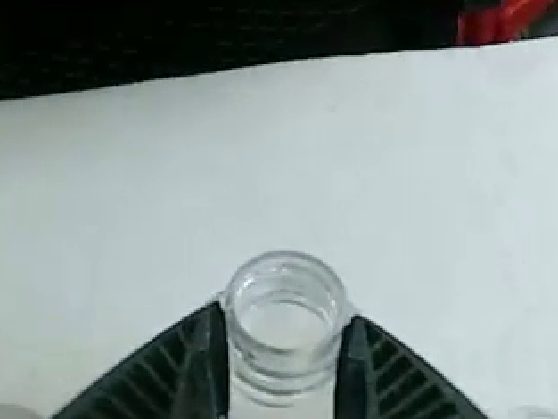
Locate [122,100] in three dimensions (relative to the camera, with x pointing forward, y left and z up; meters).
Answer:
(0.392, 0.075, 0.052)

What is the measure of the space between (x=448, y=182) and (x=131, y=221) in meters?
0.136

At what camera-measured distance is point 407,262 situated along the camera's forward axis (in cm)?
31.7

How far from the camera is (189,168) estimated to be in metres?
0.361

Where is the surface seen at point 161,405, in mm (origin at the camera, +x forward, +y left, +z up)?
(113, 17, -28)

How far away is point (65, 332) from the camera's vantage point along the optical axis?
1.034 ft

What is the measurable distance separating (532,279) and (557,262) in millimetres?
13

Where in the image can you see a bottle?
[286, 307]

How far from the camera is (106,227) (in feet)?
1.134

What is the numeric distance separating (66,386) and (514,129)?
0.709 feet

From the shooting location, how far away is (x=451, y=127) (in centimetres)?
35.9

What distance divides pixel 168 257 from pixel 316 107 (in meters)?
0.102

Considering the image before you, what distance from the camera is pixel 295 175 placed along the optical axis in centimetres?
35.1

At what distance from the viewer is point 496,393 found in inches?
11.00

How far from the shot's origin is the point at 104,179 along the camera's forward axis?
1.191ft
